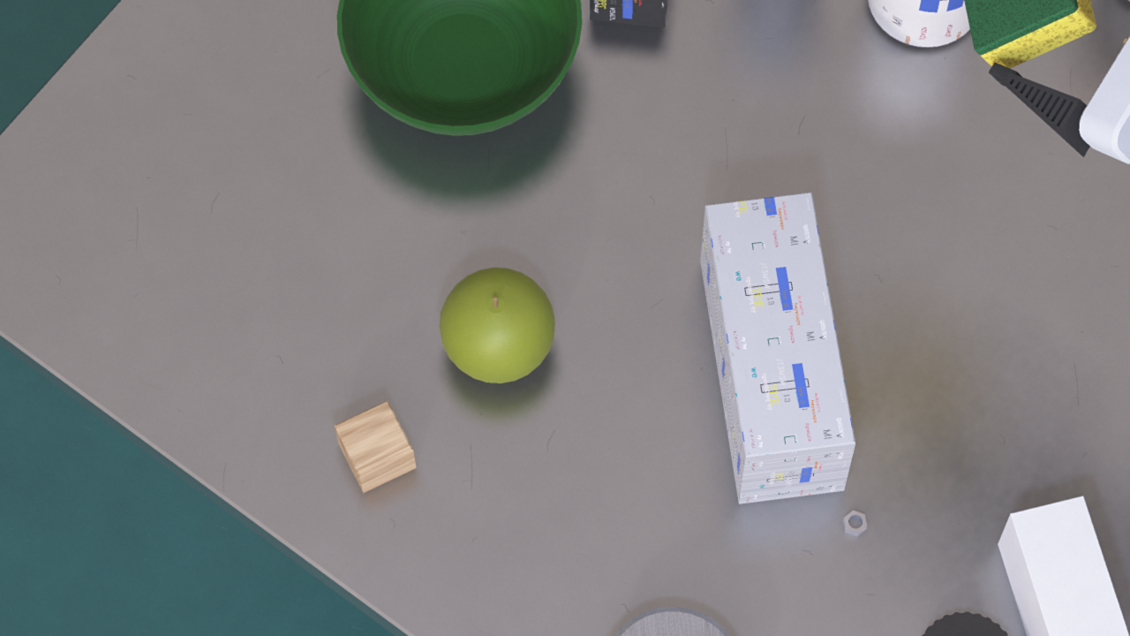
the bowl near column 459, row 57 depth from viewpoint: 1.97 meters
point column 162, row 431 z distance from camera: 1.88 meters
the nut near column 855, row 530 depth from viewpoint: 1.85 meters
